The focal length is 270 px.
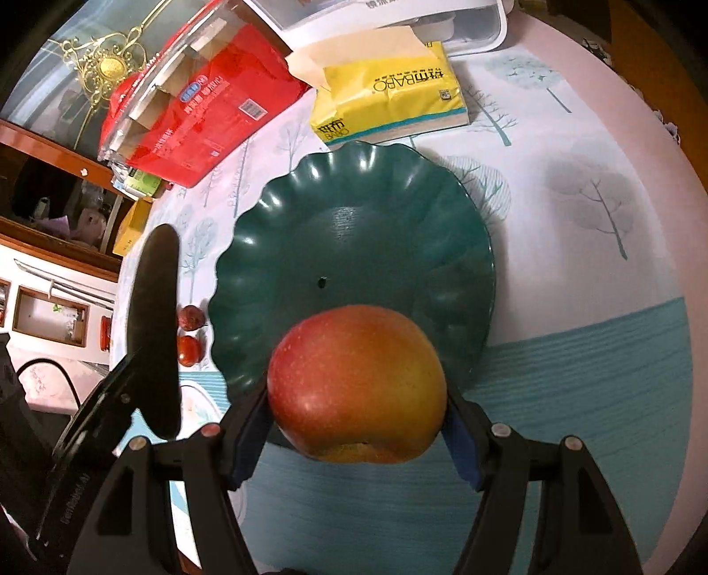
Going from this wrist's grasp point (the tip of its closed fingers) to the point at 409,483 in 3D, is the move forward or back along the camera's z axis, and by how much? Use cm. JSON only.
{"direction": "forward", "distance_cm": 2.0}

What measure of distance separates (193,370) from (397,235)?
27.6cm

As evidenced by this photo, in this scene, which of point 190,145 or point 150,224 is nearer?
point 190,145

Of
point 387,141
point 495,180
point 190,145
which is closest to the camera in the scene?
point 495,180

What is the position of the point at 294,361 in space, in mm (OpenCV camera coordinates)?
(-20, 19, 87)

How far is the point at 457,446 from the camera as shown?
0.08m

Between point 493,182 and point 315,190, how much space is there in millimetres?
148

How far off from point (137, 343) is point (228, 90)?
33.8 centimetres

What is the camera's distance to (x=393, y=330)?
88mm

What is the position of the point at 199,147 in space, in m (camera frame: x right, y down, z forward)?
(-0.241, -0.244, 0.317)

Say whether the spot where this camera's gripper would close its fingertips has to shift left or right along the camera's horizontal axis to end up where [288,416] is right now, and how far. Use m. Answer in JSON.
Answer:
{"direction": "left", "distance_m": 0.023}

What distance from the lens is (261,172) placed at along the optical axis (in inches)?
11.56

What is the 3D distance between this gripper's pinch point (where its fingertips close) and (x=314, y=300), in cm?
9.0

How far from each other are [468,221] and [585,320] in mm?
97

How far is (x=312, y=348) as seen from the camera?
8.6 centimetres

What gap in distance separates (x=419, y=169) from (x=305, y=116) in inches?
8.65

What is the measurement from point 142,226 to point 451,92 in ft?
2.39

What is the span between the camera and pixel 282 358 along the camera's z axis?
9.1 centimetres

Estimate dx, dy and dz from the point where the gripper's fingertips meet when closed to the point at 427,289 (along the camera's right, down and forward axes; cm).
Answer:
(4.4, -4.6, 3.3)

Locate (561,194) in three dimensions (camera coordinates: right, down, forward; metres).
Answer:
(0.145, -0.077, 0.137)

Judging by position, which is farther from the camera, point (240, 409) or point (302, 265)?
point (302, 265)

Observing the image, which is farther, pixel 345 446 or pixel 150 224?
pixel 150 224

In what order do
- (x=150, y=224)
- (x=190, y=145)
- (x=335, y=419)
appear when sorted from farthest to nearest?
(x=150, y=224), (x=190, y=145), (x=335, y=419)

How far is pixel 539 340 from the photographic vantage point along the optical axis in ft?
0.43

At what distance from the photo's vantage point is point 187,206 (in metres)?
0.39

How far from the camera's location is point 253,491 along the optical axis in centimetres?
20.5

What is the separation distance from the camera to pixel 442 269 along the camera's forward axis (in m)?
0.16
